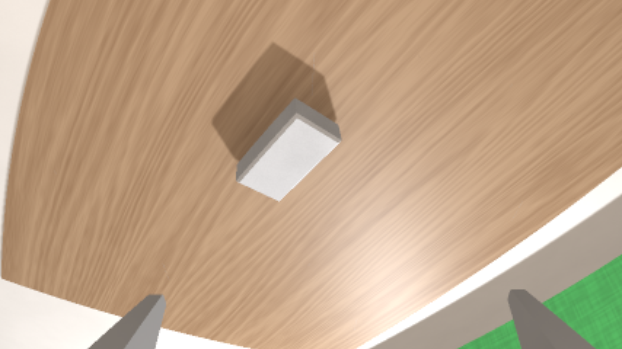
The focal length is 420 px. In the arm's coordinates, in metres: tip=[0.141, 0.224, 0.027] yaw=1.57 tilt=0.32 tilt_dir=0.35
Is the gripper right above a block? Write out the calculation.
Block: pixel (287, 150)
Where the gripper would land: (308, 101)
Error right in the image ≈ -0.012 m
Error up in the image ≈ -0.016 m
Image right, in the arm's axes = (cos(yaw), sin(yaw)) = (cos(1.57), sin(1.57)) = (0.001, 1.000)
Image up, in the arm's axes = (-sin(yaw), cos(yaw)) = (-1.000, 0.001)
Move = error right × image right + error up × image up = -0.012 × (0.001, 1.000) + (-0.016) × (-1.000, 0.001) = (0.016, -0.012) m
Target = tip + move = (0.141, 0.224) + (0.016, -0.012) = (0.157, 0.212) m
Length of the move = √(0.016² + (-0.012)²) = 0.02000 m
Lined up (within 0.02 m)? 0.02000 ≥ 0.02, so no
